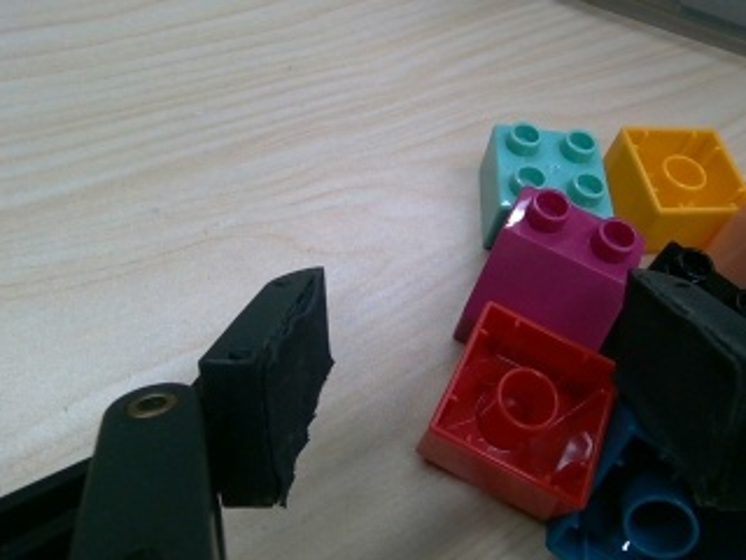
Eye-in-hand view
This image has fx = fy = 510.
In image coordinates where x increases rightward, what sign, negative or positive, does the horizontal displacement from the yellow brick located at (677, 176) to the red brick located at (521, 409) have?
Negative
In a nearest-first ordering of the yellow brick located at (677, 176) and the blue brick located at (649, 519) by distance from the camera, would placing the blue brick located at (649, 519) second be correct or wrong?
Wrong
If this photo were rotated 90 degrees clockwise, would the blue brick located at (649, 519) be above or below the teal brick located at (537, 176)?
Below
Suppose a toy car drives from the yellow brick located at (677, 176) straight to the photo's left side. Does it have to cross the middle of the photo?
Yes
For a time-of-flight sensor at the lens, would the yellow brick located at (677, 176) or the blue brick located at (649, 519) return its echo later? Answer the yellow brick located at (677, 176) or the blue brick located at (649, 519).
The yellow brick
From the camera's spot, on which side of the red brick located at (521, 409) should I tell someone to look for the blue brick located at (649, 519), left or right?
Right
